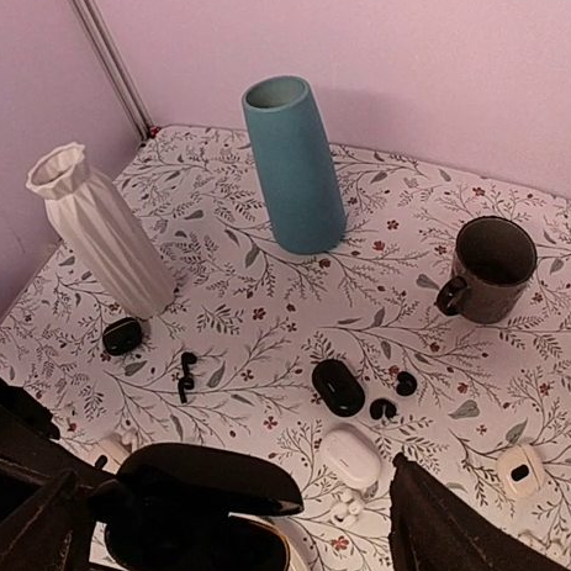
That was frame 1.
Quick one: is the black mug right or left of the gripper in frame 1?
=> right
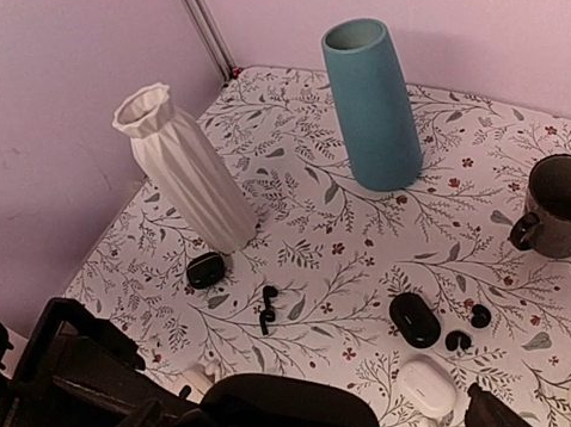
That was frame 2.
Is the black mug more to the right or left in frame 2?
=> right
